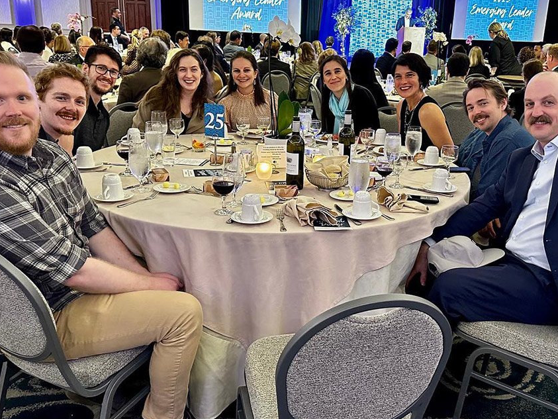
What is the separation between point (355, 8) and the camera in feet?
51.6

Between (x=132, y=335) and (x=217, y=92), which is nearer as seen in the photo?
(x=132, y=335)

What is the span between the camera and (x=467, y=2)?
52.7 ft

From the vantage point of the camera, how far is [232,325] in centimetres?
204

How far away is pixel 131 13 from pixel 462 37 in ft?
32.5

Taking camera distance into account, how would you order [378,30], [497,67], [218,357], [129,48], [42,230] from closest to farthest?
1. [42,230]
2. [218,357]
3. [129,48]
4. [497,67]
5. [378,30]

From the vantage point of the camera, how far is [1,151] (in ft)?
5.79

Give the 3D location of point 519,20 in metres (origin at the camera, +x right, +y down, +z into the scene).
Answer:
(7.66, -6.00, 16.43)

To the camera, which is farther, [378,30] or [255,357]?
[378,30]

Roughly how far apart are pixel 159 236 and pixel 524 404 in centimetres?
171

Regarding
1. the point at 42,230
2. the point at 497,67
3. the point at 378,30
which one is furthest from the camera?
the point at 378,30

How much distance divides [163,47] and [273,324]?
3632 mm

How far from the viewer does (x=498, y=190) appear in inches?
93.6

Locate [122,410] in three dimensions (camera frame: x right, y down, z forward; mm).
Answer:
(-516, 666, 1853)

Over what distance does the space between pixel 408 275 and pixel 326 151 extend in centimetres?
95

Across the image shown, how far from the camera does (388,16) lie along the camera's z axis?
16.0m

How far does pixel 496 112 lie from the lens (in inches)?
108

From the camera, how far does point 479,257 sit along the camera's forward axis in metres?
2.25

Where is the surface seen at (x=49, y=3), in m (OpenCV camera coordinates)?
(-5.64, -5.10, 13.75)

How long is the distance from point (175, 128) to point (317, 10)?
13.4m

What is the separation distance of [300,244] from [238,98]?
97.5 inches

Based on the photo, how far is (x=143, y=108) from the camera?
3.79 m
